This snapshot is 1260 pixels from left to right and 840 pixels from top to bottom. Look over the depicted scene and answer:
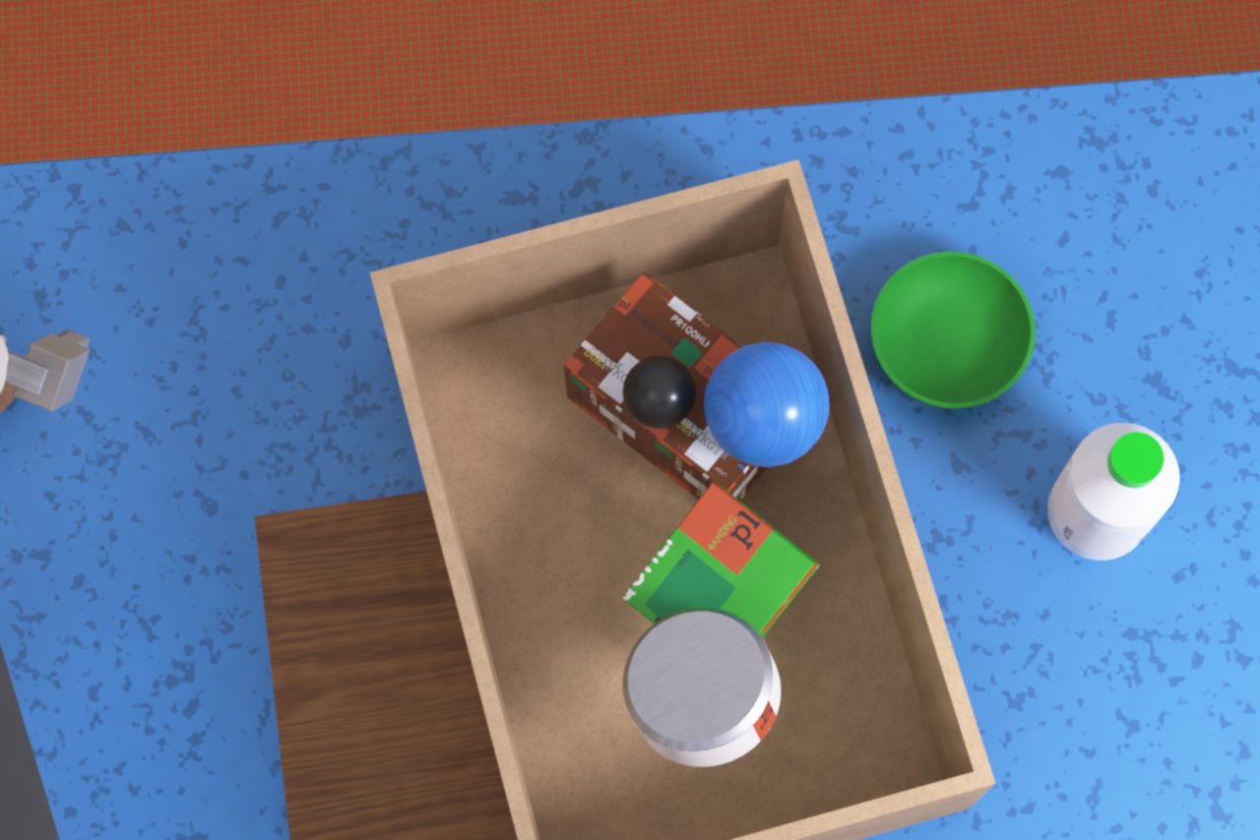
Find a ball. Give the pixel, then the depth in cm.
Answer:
(659, 391), 141.5 cm

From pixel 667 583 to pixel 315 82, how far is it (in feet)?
3.734

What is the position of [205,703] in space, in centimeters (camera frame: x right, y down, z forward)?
(-25.7, 17.2, 148.8)

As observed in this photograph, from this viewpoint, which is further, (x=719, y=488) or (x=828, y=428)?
(x=828, y=428)

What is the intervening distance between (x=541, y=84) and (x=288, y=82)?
0.816 feet

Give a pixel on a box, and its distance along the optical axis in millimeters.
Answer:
(723, 566), 1409 millimeters

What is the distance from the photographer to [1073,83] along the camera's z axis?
2407 mm

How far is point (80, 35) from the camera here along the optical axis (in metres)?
2.433

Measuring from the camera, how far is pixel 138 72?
242.2 cm

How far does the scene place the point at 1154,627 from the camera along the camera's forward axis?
1493mm

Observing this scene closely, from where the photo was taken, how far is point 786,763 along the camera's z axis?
146.9 cm

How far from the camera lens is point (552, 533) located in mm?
1508

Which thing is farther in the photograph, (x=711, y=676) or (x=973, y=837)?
(x=973, y=837)

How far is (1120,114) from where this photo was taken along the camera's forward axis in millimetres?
1583

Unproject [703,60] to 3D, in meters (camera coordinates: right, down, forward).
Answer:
(0.072, -0.354, 2.418)

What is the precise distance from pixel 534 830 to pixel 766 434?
0.256m

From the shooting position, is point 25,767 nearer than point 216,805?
Yes

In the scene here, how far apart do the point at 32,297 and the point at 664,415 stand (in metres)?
0.428

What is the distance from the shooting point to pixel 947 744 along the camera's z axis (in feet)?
4.648
